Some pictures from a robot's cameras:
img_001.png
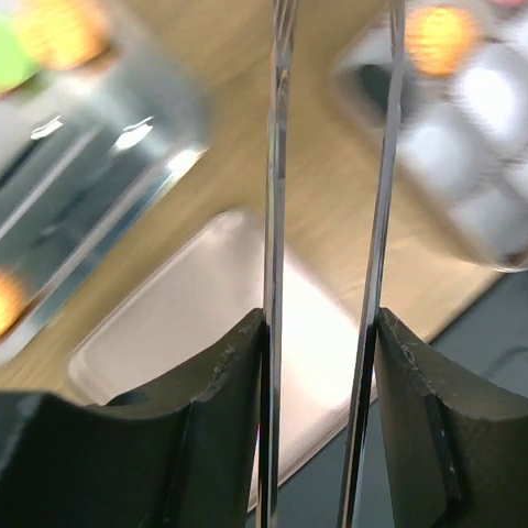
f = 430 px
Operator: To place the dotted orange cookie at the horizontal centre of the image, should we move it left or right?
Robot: left
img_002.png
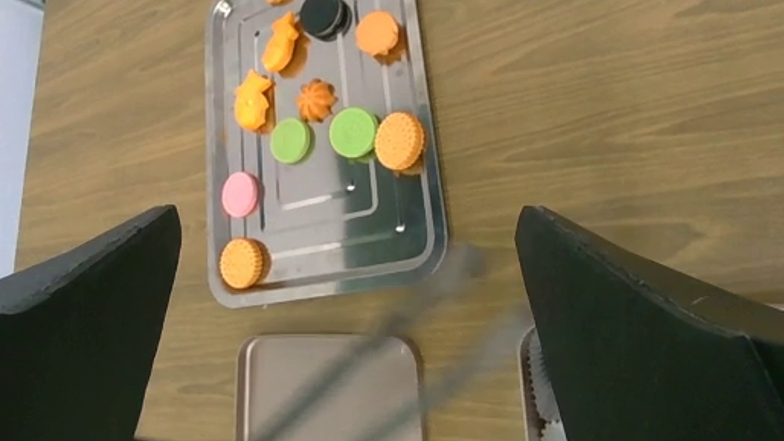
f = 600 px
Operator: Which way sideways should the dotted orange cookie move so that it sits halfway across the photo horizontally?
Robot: right
